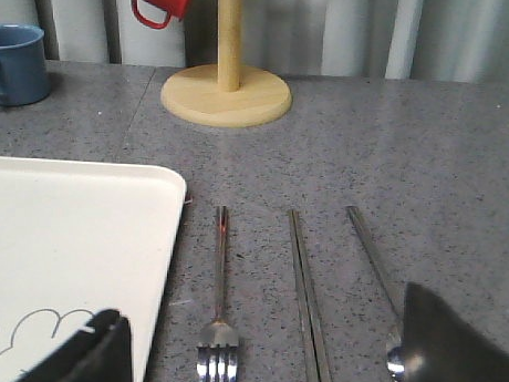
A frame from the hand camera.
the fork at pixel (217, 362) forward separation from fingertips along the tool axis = 170 mm
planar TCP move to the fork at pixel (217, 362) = 29 mm to the left, then 135 mm down
